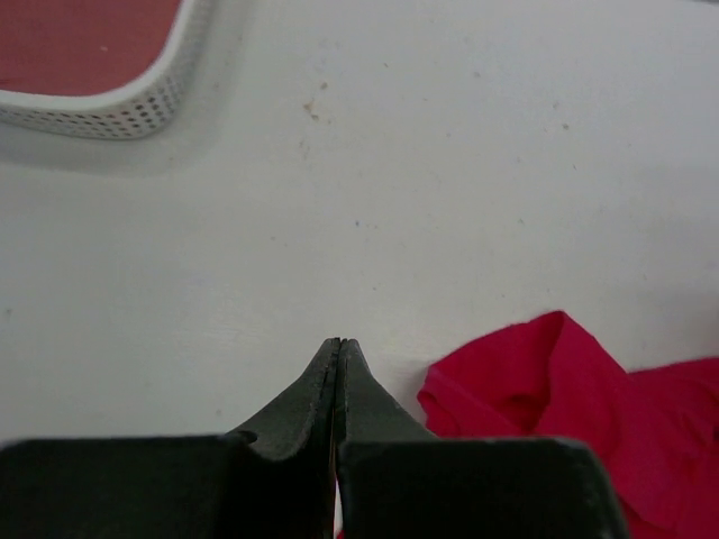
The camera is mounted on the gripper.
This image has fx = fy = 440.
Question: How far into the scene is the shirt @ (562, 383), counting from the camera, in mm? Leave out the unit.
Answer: 344

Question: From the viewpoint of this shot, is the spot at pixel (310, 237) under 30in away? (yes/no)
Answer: yes

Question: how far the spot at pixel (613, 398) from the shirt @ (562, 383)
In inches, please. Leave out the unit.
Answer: 1.9

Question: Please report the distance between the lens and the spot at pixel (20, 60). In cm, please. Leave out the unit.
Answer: 36.3

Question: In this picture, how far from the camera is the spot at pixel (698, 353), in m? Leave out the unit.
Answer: 0.403

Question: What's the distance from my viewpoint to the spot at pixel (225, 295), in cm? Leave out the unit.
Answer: 37.6

